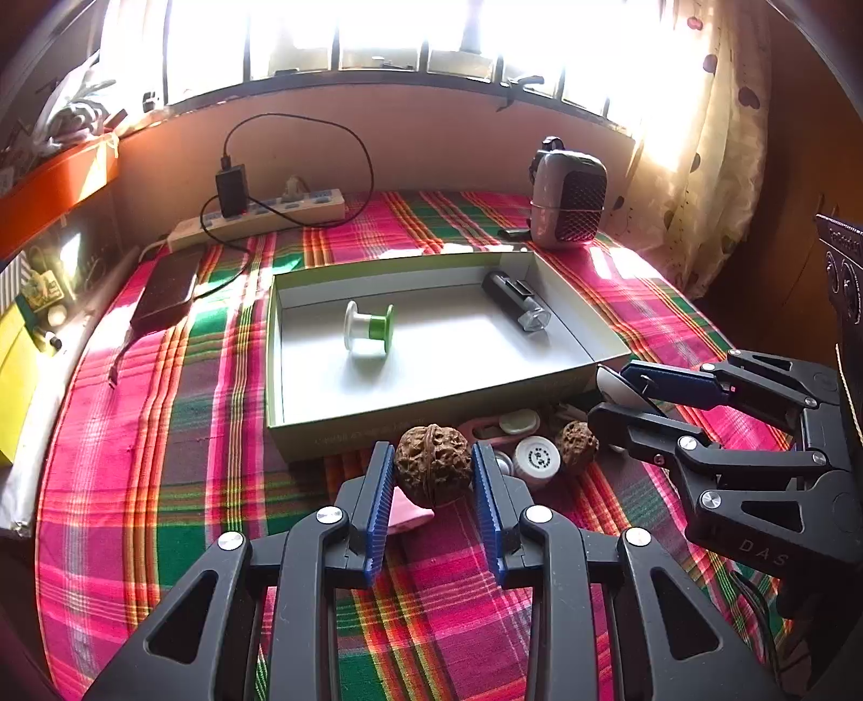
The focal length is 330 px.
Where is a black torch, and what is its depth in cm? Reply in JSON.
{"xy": [515, 300], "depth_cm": 26.6}
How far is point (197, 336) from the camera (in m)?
0.232
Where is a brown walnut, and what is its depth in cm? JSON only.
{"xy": [432, 472], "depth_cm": 10.5}
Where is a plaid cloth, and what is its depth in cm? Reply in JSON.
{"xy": [162, 459], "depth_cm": 15.6}
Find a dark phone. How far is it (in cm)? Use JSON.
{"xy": [165, 291], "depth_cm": 25.3}
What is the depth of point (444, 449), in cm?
10.8
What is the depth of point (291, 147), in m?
0.400
